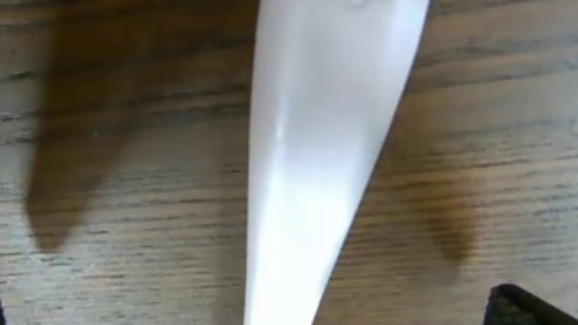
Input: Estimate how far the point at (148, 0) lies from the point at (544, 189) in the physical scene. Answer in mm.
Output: That's roughly 71 mm.
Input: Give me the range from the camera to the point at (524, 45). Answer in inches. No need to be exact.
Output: Around 3 in.
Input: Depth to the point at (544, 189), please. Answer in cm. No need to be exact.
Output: Roughly 9 cm from the viewpoint.
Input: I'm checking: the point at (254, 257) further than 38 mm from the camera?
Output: yes
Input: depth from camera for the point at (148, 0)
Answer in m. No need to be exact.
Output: It's about 0.07 m away.
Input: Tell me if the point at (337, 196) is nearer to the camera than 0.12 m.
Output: yes
